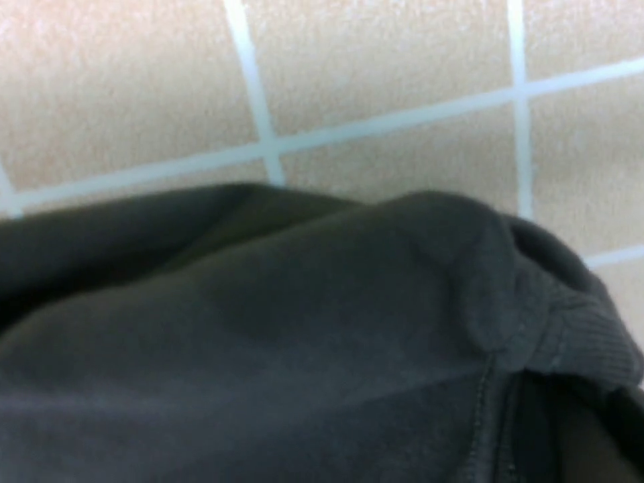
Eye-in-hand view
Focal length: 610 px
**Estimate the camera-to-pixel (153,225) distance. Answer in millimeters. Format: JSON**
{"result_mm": 115}

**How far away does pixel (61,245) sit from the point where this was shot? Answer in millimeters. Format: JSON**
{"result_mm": 114}

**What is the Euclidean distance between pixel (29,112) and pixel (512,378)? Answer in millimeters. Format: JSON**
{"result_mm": 97}

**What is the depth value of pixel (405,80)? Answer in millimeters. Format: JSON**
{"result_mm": 113}

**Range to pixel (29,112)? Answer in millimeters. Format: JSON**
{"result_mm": 108}

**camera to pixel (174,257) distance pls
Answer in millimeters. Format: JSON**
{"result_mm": 117}

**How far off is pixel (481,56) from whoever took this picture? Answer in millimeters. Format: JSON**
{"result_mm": 113}

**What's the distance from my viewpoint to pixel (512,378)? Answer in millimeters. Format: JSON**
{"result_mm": 103}

